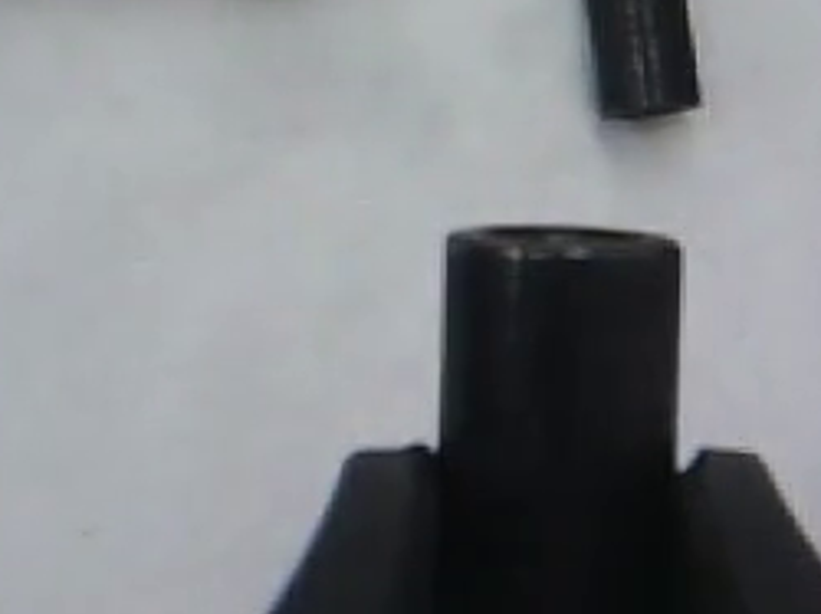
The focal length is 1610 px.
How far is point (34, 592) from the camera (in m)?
0.258
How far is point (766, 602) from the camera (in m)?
0.091
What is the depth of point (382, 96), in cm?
27.2
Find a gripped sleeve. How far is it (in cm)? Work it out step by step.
Location: (559, 349)
Edge pixels: (437, 479), (673, 485)
Size in pixels = sqrt((673 - 437)**2 + (485 - 479)**2) = 236 px
Physical size ~ 1.7 cm
Distance from the camera = focal length * physical size / size in pixels = 1610 * 1.7 / 236 = 11.6 cm
